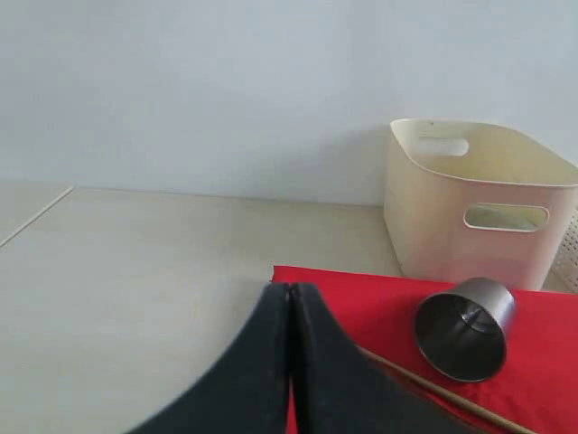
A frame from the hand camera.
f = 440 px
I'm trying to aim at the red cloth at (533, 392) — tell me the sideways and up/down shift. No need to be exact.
19 cm right; 19 cm down.
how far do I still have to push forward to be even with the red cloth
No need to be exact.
17 cm.
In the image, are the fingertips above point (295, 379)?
Yes.
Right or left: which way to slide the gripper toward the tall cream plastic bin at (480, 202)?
Right.
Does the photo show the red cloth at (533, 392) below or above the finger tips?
Below.
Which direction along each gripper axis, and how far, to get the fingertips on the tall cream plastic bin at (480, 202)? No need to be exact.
18 cm right; 8 cm down; 30 cm forward.
